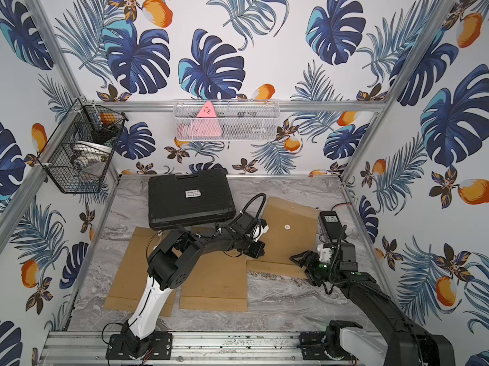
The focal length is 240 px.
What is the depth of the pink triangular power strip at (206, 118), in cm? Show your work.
Physical span ~ 12.9 cm
Edge pixels: (206, 101), (206, 136)
Apparent span = 136 - 101 = 35 px
Distance = focal length * physical span / apparent span = 240 * 12.9 / 35 = 88.5 cm
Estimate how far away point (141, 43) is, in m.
0.80
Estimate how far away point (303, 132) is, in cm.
107.2
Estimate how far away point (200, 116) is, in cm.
91.6
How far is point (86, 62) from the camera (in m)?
0.84
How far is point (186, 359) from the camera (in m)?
0.74
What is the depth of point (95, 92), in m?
0.93
